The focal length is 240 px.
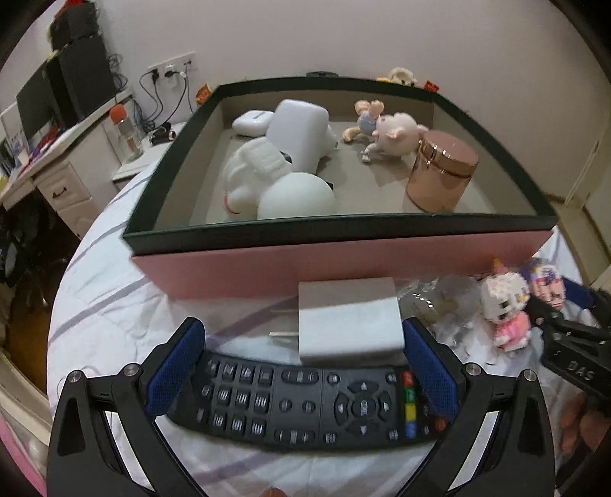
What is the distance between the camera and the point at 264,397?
8.8cm

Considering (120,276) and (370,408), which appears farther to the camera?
(120,276)

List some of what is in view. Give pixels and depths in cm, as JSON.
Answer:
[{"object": "remote", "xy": [302, 409], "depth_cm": 8.5}, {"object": "box", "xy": [344, 264], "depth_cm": 10.5}]

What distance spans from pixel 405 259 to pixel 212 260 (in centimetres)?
8.9

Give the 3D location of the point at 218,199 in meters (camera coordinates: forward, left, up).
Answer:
(0.172, 0.063, 0.040)

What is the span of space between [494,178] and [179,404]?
28.8 centimetres

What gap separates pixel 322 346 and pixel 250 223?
0.06 metres

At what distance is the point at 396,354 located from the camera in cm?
9.9

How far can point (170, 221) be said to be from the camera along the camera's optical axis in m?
0.13

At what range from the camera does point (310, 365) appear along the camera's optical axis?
0.327 feet

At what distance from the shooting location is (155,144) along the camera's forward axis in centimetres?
80.0

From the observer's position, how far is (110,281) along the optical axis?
13.1 centimetres

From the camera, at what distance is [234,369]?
0.312 feet

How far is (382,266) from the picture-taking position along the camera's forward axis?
0.356 ft

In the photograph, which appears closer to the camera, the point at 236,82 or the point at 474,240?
the point at 474,240

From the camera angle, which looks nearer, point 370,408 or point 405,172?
point 370,408

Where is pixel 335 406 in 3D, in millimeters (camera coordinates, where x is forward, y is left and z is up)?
(86, -15, -67)
